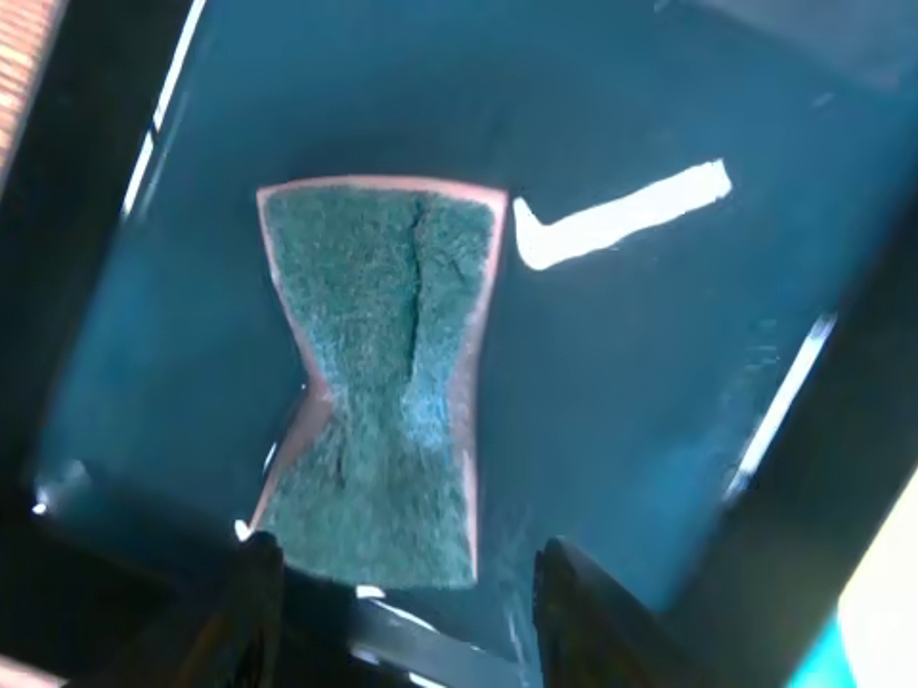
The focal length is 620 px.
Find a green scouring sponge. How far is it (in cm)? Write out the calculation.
Pixel: (371, 364)
Endpoints: (375, 585), (383, 178)
Span in pixels = √((383 − 375)² + (585 − 178)²) = 407 px
Actual span ≈ 8.9 cm
Depth = focal length × actual span ÷ span in pixels = 620 × 8.9 ÷ 407 = 13.6 cm
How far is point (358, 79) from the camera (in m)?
0.145
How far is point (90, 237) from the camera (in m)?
0.146
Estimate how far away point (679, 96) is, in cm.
14.4
